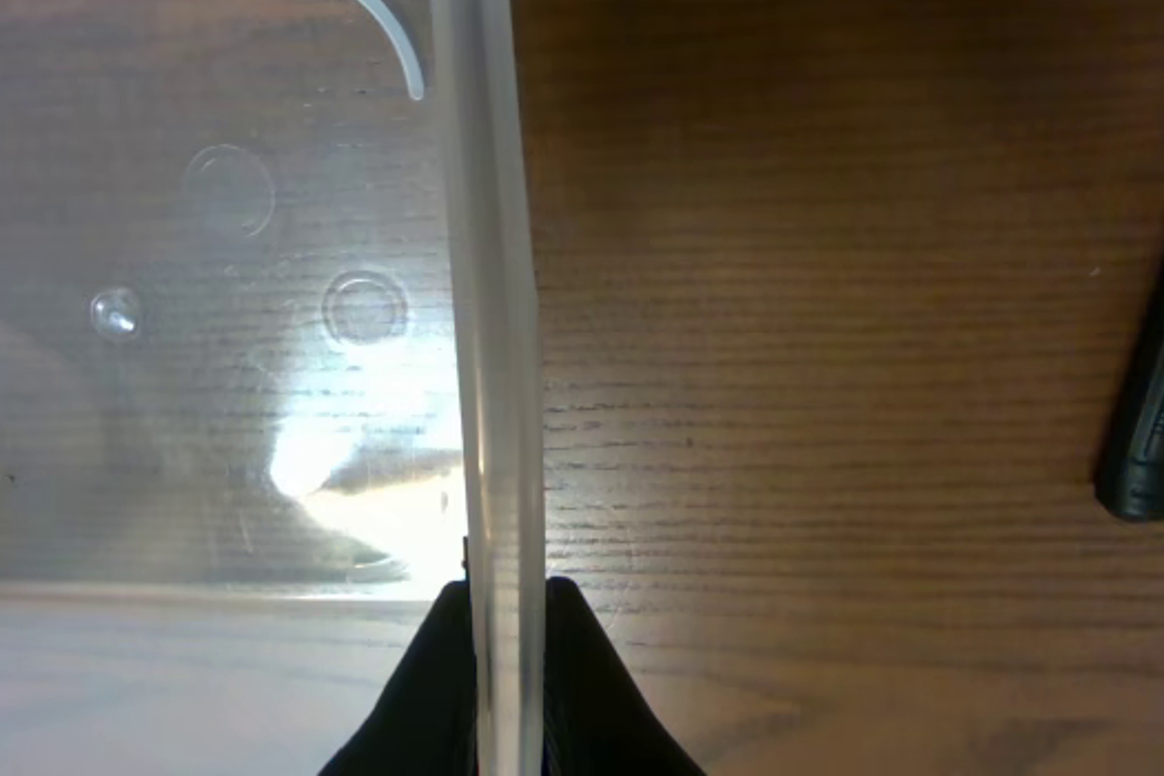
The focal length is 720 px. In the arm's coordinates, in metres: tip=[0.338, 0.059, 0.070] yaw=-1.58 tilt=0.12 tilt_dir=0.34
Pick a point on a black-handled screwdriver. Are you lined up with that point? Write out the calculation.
Black-handled screwdriver: at (1160, 424)
Going straight down, the gripper lands at: (517, 413)
Error right in the picture: about 0.141 m
Error up in the picture: about 0.003 m
Picture right, in the arm's axes = (cos(yaw), sin(yaw)) = (cos(-1.58), sin(-1.58)) = (-0.009, -1.000)
Picture up, in the arm's axes = (-sin(yaw), cos(yaw)) = (1.000, -0.009)
Move = error right * picture right + error up * picture up = 0.141 * (-0.009, -1.000) + 0.003 * (1.000, -0.009) = (0.002, -0.141) m
Target = tip + move = (0.338, 0.059) + (0.002, -0.141) = (0.340, -0.082) m
Length of the move = sqrt(0.002^2 + (-0.141)^2) = 0.141 m
Lined up (within 0.02 m)? 0.141 >= 0.02, so no
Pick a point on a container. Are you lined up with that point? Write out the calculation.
Container: at (169, 440)
Going straight down, the gripper lands at: (517, 413)
Error right in the picture: about -0.088 m
Error up in the picture: about -0.010 m
Picture right, in the arm's axes = (cos(yaw), sin(yaw)) = (cos(-1.58), sin(-1.58)) = (-0.009, -1.000)
Picture up, in the arm's axes = (-sin(yaw), cos(yaw)) = (1.000, -0.009)
Move = error right * picture right + error up * picture up = -0.088 * (-0.009, -1.000) + (-0.010) * (1.000, -0.009) = (-0.009, 0.088) m
Target = tip + move = (0.338, 0.059) + (-0.009, 0.088) = (0.329, 0.147) m
Length of the move = sqrt((-0.009)^2 + 0.088^2) = 0.088 m
Lined up (within 0.02 m)? 0.088 >= 0.02, so no
